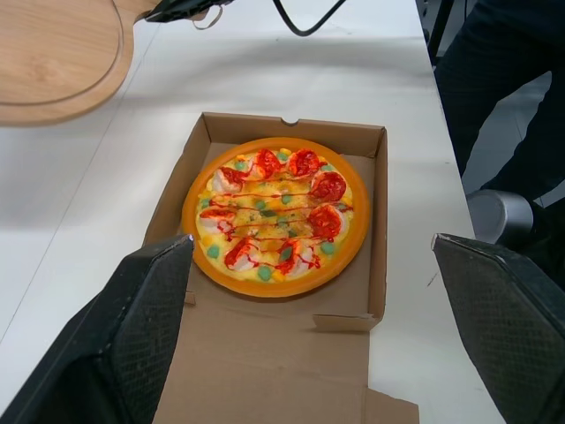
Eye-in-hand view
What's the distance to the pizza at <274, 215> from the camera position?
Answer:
30.2 cm
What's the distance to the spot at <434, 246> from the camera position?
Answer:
10.2 cm
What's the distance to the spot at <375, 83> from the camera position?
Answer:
42.7 cm
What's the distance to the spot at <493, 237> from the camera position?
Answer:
41.4 cm
